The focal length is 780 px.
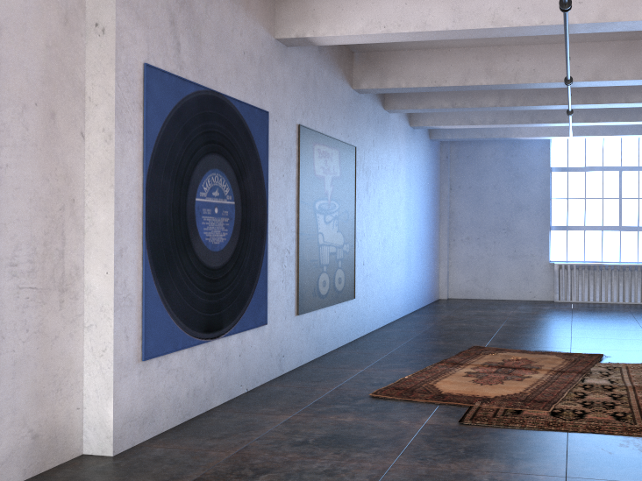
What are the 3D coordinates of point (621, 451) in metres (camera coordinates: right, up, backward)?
(2.07, -1.46, -5.19)

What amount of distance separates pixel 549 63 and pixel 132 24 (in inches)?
240

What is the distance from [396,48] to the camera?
33.9 feet

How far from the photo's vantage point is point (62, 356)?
5.21 metres

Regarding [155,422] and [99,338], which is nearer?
[99,338]

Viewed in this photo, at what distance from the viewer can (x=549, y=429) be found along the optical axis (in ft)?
19.0

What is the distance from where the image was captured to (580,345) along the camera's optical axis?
10.1 meters

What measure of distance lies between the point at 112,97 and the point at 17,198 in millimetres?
969

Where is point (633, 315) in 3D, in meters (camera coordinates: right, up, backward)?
(5.73, -1.39, -13.77)

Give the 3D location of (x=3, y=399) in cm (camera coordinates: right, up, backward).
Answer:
(-182, -92, -471)

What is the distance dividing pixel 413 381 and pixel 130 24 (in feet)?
13.9

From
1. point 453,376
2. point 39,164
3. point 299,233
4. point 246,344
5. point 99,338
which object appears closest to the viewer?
point 39,164

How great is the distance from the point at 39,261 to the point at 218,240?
1993 mm

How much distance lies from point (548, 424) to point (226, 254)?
308 cm

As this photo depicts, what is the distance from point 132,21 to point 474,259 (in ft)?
42.6

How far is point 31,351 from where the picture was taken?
4.93 meters

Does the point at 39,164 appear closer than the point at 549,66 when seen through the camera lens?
Yes

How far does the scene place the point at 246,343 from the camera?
7.40 meters

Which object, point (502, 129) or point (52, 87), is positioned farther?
point (502, 129)

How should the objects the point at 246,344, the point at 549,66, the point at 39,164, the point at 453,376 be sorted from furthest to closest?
1. the point at 549,66
2. the point at 453,376
3. the point at 246,344
4. the point at 39,164

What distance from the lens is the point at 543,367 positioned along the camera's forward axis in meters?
8.30

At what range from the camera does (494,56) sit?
10.0 meters

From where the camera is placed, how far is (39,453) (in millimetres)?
5016
